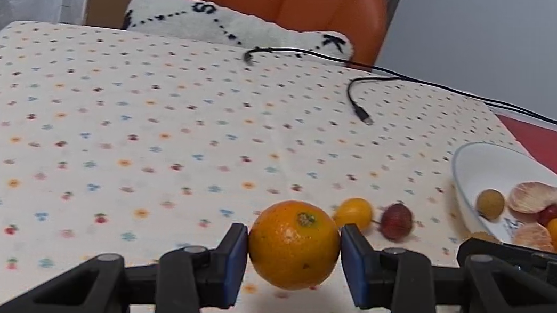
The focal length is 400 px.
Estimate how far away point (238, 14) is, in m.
0.791
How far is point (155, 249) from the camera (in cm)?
20.9
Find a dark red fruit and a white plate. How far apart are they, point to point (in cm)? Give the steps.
Dark red fruit: at (396, 221), depth ≈ 26.8 cm
White plate: at (479, 166), depth ≈ 36.2 cm
Gap in the image plane ≈ 11.5 cm
Depth gap = 36.2 - 26.8 = 9.4 cm
Straight-line distance = √(gap in the image plane² + depth gap²) = √(11.5² + 9.4²) = 14.9 cm
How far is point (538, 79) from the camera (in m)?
1.019
